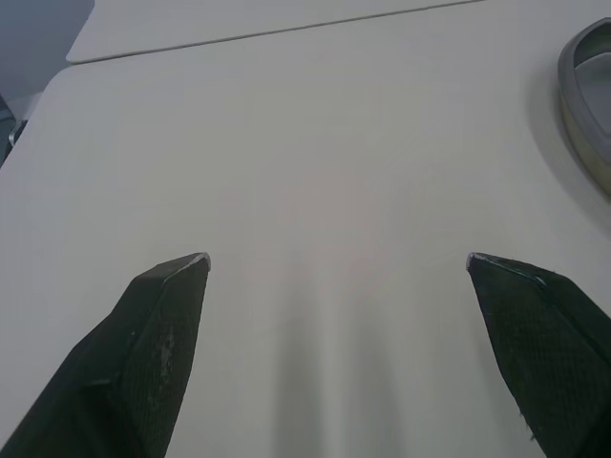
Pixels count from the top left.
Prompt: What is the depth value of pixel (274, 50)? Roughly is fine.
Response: roughly 29 cm

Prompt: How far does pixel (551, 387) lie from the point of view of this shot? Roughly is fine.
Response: roughly 7 cm

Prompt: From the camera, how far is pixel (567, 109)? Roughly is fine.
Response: roughly 19 cm

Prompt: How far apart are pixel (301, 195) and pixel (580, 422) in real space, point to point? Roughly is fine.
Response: roughly 15 cm

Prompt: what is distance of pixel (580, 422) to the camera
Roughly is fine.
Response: roughly 6 cm

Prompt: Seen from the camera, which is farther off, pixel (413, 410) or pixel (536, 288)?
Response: pixel (413, 410)

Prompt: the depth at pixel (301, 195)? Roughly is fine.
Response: roughly 20 cm

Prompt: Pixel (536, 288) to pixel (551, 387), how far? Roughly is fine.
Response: roughly 2 cm

